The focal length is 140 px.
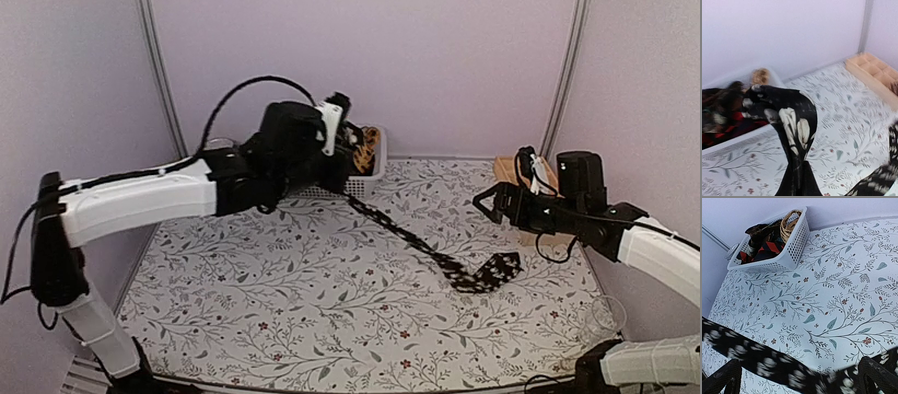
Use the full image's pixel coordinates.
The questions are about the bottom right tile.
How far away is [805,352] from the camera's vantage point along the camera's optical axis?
308 millimetres

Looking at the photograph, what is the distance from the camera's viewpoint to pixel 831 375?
25.2 centimetres

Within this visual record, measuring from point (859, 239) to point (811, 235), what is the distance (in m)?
0.19

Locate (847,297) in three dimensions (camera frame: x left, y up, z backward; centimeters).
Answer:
(-11.1, -0.4, -31.5)

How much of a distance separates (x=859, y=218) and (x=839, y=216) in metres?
0.07

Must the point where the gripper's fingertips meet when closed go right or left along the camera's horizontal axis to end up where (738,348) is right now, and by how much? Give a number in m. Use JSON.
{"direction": "left", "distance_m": 0.098}

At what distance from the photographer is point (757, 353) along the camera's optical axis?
20.5cm

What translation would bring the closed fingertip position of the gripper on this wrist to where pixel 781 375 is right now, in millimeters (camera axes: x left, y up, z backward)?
(29, -69, -95)

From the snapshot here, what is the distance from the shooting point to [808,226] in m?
0.53

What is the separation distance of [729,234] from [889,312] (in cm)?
84.8

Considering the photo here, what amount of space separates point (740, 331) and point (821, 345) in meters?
0.31

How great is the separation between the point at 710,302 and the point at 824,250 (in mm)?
750

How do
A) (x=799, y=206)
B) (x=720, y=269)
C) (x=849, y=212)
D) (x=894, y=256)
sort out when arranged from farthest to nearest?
(x=720, y=269) > (x=799, y=206) > (x=849, y=212) > (x=894, y=256)

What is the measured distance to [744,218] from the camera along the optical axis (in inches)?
21.98

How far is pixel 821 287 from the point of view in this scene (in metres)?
0.37

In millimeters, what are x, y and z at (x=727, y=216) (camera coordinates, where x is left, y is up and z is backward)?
(367, 403, -562)

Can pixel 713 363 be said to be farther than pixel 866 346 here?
Yes

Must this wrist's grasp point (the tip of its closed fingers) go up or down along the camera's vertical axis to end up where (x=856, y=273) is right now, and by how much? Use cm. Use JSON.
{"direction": "up", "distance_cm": 10.8}

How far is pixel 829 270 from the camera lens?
379 mm

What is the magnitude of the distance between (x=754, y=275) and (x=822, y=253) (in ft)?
1.04

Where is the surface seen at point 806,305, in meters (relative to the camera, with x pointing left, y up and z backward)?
(-0.017, -0.024, -0.368)

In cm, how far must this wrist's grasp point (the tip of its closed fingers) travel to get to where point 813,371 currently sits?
20.7

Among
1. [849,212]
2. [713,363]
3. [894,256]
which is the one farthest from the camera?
[713,363]

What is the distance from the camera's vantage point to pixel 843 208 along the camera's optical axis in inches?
15.96

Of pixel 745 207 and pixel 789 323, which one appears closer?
pixel 789 323

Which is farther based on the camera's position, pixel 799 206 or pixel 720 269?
pixel 720 269

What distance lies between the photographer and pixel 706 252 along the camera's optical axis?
714 mm
